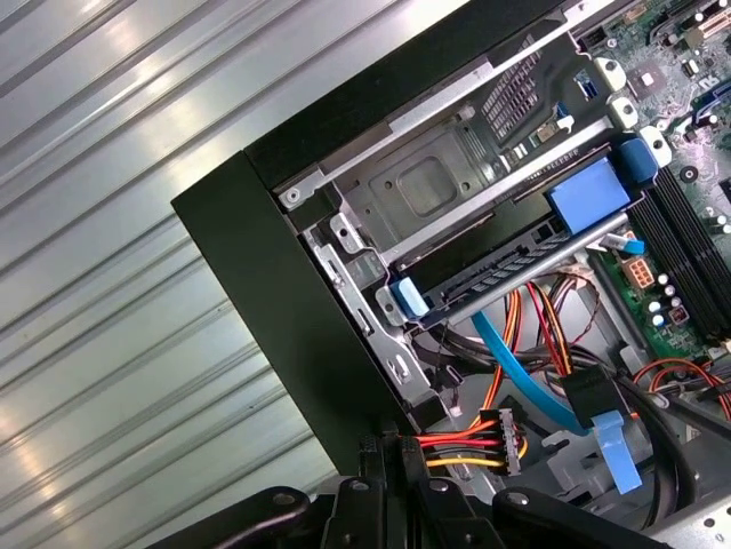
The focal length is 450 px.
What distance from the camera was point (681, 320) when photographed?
315mm

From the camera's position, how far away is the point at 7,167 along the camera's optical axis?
1.178ft

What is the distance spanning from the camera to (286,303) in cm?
17.7

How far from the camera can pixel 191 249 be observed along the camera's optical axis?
35.9 centimetres

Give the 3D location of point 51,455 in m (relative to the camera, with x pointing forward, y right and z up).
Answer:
(0.372, -0.262, -0.146)

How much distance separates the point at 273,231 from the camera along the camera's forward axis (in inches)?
6.89

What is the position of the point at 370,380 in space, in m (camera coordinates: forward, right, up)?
(0.177, 0.002, -0.039)

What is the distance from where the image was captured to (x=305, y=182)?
0.179m

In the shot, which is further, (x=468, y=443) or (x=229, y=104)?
(x=229, y=104)

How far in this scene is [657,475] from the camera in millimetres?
240

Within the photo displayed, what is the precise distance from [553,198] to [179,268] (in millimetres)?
287

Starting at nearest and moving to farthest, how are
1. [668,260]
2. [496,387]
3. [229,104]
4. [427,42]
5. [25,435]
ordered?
[427,42], [496,387], [668,260], [229,104], [25,435]

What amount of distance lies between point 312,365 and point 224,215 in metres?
0.068

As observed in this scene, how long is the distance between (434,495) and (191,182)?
322mm

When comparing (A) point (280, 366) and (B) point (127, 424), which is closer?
(A) point (280, 366)

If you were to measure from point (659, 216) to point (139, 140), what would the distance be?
1.285 ft

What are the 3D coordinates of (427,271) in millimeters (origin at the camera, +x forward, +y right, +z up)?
(193, 26, 4)

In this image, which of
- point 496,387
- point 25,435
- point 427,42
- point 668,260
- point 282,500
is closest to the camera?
point 282,500

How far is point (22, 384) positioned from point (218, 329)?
0.174 meters

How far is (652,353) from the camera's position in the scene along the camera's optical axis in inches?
13.05

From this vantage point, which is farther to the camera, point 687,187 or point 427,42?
point 687,187

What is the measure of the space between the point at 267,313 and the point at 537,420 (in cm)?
25.4

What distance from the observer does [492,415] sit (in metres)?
0.180
